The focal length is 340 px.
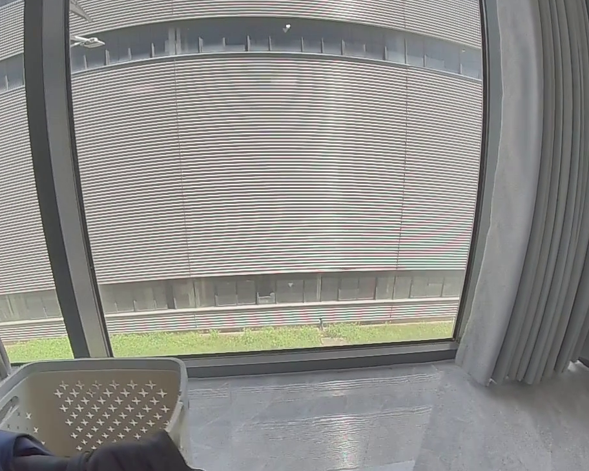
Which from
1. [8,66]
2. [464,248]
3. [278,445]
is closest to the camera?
[278,445]

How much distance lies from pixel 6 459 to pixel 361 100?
51.13 inches

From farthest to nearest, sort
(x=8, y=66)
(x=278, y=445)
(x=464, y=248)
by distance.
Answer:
(x=464, y=248), (x=8, y=66), (x=278, y=445)

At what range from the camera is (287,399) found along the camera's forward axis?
992mm

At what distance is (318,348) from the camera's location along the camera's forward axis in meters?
1.26

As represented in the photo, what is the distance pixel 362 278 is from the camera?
125.4 centimetres

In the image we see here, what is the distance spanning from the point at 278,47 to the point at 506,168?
0.80 metres

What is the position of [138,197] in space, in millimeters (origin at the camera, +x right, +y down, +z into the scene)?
(-502, -145, 1057)

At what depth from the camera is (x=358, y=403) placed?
0.98m

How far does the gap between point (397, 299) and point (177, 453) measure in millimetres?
1094

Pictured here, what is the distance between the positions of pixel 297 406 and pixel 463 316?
0.82 metres

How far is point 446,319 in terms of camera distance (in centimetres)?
136.1

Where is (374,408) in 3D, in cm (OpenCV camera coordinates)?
(26.8, 52.7, 95.6)

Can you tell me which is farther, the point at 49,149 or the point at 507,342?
the point at 507,342

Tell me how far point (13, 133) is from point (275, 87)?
863mm

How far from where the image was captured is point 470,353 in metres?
1.12

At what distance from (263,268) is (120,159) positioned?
1.977ft

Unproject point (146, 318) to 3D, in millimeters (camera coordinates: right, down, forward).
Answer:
(-535, 283, 1121)

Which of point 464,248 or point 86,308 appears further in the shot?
point 464,248

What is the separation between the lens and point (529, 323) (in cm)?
102.8

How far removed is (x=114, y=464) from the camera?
1.049 feet

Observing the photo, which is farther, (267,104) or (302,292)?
(302,292)

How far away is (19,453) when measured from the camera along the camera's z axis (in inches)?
12.38
